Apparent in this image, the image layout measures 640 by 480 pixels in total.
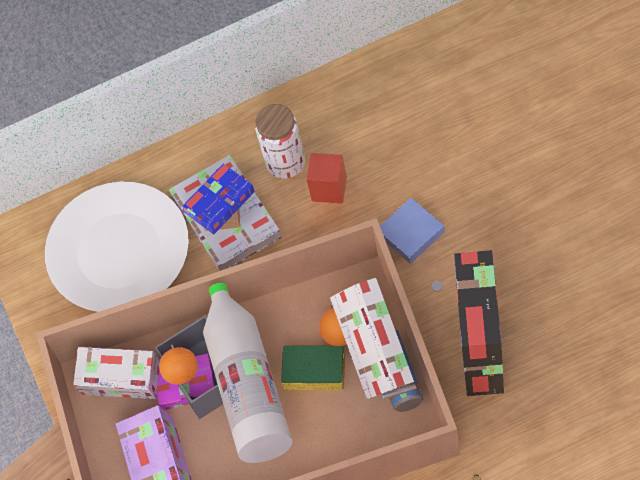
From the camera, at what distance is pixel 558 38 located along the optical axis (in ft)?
10.59

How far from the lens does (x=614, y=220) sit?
3.05 meters

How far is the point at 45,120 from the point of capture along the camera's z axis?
3.02 meters

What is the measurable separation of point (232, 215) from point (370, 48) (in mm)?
439

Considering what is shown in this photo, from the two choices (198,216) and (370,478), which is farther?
(198,216)

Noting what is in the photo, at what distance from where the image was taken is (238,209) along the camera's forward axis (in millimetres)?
3094

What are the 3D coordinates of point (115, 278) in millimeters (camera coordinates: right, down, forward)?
(-359, 68, 3103)

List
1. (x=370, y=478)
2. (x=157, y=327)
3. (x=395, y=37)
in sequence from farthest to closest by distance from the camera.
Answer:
(x=395, y=37) → (x=157, y=327) → (x=370, y=478)

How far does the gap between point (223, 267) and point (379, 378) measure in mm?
396

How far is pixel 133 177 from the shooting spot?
3196 mm

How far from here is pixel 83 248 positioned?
123.50 inches

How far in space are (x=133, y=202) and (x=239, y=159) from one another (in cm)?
20.6

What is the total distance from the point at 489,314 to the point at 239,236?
533 millimetres

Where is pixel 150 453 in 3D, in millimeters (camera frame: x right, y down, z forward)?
(-275, 347, 2869)

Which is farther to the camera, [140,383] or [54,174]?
[54,174]

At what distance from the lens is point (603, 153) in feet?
10.20

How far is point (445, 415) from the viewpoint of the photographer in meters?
2.80
